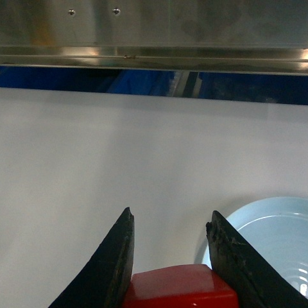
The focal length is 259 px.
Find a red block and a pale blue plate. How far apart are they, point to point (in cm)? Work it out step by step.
Red block: pixel (180, 285), depth ≈ 7.8 cm
Pale blue plate: pixel (296, 237), depth ≈ 26.4 cm
Difference across the image ≈ 15.0 cm
Depth difference = 26.4 − 7.8 = 18.6 cm
Straight-line distance = √(difference across the image² + depth difference²) = √(15.0² + 18.6²) = 23.9 cm
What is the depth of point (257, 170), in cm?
31.8
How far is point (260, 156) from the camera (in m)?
0.33
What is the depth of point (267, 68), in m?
0.29
